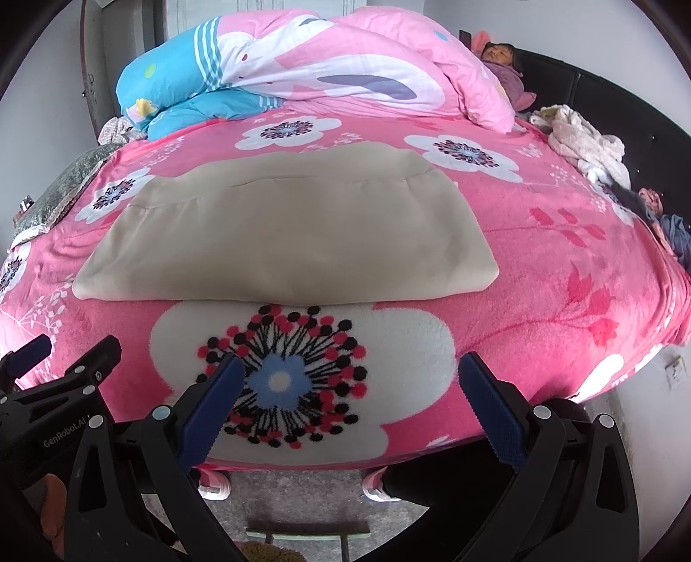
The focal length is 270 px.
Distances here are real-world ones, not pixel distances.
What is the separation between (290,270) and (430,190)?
0.188 m

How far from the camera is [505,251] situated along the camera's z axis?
0.887 feet

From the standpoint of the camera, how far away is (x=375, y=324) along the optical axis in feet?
0.682

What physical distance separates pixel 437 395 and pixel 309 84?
756 millimetres

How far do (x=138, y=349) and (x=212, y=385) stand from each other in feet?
0.593

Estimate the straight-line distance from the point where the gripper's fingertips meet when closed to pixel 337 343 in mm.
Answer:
70

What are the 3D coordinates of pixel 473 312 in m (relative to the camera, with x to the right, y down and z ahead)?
(0.107, 0.025, 0.217)

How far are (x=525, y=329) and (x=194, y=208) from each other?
0.385 m

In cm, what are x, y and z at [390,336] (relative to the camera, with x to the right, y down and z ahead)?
(3.0, 4.1, 20.3)

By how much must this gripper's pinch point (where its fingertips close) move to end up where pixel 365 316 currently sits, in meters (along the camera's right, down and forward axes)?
(0.009, -0.010, 0.082)

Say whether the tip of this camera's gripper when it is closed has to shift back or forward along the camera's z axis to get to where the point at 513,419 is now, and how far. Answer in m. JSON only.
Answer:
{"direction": "back", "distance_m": 0.066}

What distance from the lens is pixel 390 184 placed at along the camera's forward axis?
0.299 metres

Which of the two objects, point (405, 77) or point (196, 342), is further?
point (405, 77)

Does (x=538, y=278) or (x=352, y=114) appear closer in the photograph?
(x=538, y=278)

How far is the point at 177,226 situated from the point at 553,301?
1.408 ft

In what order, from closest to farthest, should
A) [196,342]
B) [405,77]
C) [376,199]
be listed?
1. [196,342]
2. [376,199]
3. [405,77]

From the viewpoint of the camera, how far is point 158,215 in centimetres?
27.8

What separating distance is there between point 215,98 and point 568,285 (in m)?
0.949

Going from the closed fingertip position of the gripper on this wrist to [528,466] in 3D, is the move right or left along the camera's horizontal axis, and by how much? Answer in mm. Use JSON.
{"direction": "right", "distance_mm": 43}

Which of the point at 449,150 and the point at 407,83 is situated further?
the point at 407,83

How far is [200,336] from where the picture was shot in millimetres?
194

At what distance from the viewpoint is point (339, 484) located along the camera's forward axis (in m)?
0.506

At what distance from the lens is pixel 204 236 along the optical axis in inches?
9.19

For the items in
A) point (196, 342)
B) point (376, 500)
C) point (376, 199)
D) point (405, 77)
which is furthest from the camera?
point (405, 77)

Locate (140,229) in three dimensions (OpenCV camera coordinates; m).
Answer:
(-0.279, -0.071, 0.262)

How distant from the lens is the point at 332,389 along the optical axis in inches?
7.09

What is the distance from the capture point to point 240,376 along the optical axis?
10.2cm
